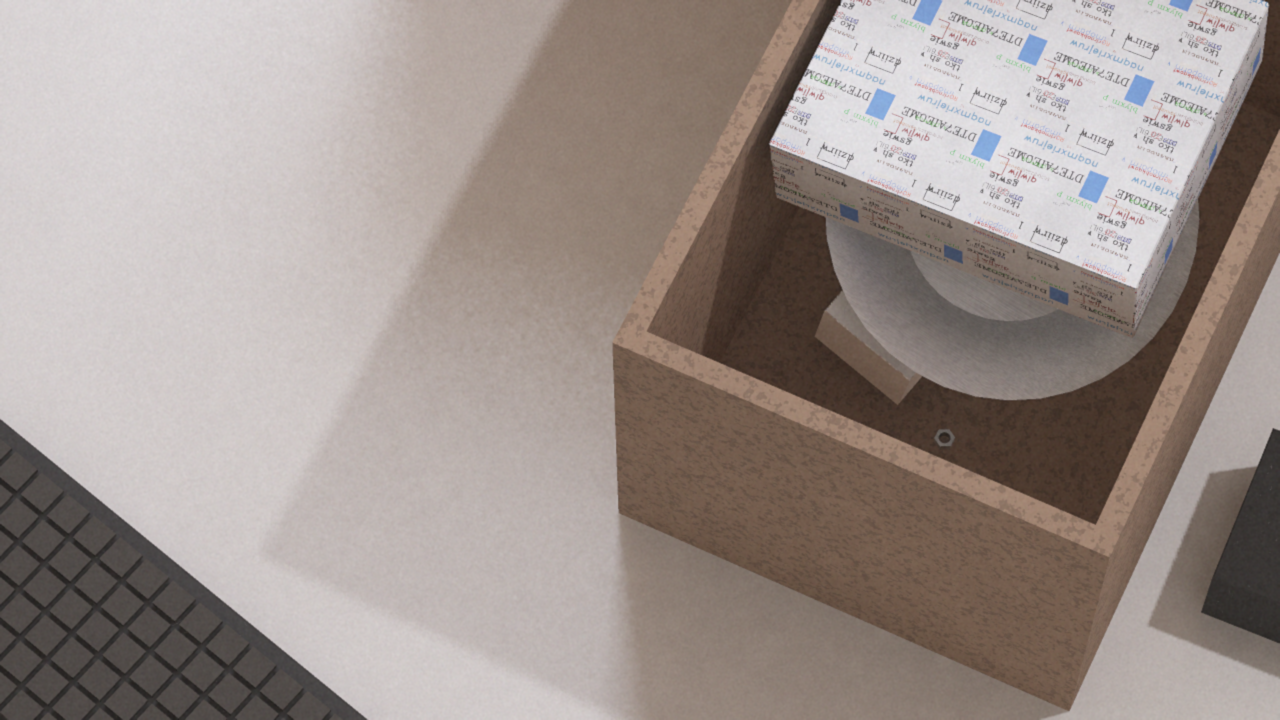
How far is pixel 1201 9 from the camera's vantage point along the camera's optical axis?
2053 mm

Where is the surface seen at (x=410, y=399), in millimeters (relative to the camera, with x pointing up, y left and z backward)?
(-21, 123, -2223)

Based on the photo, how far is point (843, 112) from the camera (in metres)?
2.05

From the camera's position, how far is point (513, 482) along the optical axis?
2.20 meters

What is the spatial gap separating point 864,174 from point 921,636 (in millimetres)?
265

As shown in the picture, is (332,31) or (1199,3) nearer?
(1199,3)

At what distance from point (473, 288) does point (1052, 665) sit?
387 millimetres

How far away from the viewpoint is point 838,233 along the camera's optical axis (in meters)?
2.12

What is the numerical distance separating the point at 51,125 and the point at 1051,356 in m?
0.58

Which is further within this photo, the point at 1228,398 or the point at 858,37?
the point at 1228,398

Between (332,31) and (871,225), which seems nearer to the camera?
(871,225)

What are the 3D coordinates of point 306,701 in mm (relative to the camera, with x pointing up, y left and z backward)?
(-176, 172, -2136)

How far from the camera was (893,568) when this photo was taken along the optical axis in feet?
6.84

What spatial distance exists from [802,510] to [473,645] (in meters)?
0.21

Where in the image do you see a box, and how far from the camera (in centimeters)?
(1023, 135), 203.5 centimeters

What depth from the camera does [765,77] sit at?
2.05 meters

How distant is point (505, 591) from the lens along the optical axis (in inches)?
85.74

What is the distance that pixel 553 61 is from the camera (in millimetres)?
2307
